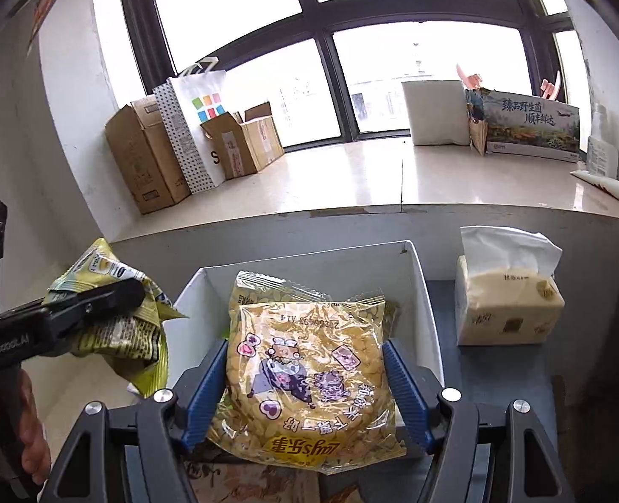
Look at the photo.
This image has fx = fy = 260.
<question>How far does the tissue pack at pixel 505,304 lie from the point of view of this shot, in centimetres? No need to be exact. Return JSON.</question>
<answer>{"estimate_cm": 22}</answer>
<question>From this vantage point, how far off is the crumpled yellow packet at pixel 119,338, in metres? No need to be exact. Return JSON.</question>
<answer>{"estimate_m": 0.12}</answer>
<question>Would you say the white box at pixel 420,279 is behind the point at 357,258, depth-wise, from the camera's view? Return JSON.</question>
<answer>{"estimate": false}</answer>
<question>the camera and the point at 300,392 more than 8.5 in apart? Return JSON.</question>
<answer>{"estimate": false}</answer>
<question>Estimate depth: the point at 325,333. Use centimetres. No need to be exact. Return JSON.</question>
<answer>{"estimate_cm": 11}</answer>
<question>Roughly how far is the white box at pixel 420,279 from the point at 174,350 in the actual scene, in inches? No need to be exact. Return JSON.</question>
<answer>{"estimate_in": 11}</answer>
